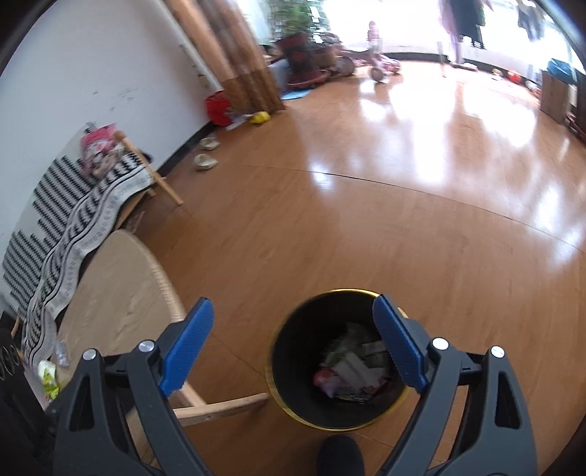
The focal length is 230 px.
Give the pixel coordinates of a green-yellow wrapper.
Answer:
(49, 376)

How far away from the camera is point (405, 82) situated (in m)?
1.375

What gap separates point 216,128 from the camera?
79.25 inches

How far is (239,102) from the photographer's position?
1.731m

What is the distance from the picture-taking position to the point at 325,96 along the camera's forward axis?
1.571 m

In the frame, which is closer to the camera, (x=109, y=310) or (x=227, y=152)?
(x=109, y=310)

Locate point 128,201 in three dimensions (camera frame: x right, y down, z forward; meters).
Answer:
(-0.894, -0.202, 0.969)

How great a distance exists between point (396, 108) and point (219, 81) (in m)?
1.538

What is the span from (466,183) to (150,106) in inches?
90.61

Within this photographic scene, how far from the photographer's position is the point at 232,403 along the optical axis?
0.406m

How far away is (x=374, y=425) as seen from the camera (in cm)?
38.1

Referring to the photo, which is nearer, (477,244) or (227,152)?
(477,244)

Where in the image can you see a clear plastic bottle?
[60, 352]

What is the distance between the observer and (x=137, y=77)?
3.995ft

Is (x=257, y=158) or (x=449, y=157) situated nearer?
(x=449, y=157)

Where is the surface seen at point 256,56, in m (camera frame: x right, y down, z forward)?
(-0.280, -1.375, 1.275)

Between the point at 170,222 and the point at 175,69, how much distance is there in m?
1.561

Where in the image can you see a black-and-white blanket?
(73, 213)

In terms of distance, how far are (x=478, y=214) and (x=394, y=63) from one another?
1810 mm

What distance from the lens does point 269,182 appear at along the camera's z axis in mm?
1082
